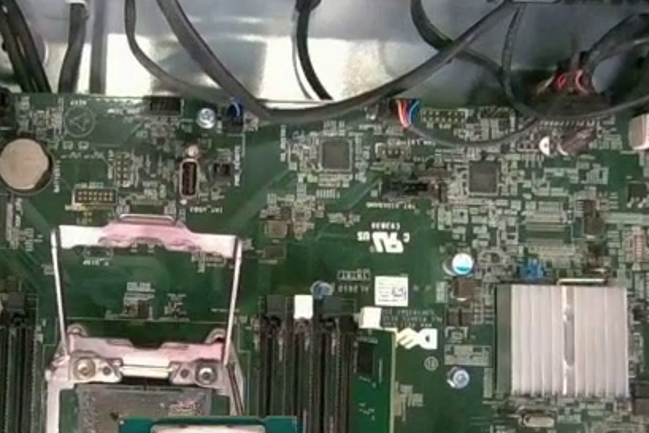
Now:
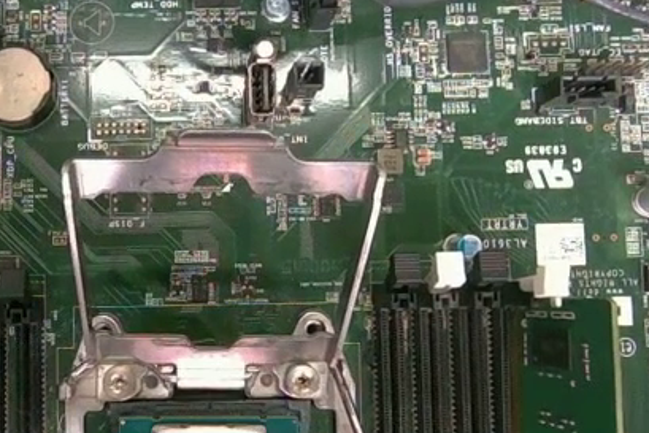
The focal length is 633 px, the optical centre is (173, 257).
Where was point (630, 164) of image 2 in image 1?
[443, 238]
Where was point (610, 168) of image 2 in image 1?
[428, 241]
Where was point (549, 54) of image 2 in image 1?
[392, 159]
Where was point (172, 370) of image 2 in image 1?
[120, 363]
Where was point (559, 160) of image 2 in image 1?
[394, 233]
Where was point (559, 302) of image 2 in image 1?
[370, 331]
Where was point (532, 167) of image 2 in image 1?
[375, 237]
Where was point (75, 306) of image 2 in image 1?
[57, 318]
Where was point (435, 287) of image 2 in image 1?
[294, 318]
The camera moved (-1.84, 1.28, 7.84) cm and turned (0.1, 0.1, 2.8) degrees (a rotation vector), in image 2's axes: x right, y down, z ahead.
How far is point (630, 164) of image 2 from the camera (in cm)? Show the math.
Same point in image 1: (443, 238)
Lens distortion: too large to triangulate
Depth by eye ≈ 16.7 cm
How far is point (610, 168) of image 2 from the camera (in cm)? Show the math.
Same point in image 1: (428, 241)
Lens distortion: small
Without the rotation = (428, 241) rotated by (-0.1, -0.1, -2.8) degrees = (426, 230)
Disparity in x = 426 - 610 = -184 px
Pixels from centre = 426 - 173 = 253 px
Depth = (focal length * move right - pixels from centre * move ahead) / disparity = (633 * (-1.84) - 253 * 7.84) / (-184) = (-1164.72 - 1983.52) / (-184) = -3148.24 / (-184) = 17.1 cm
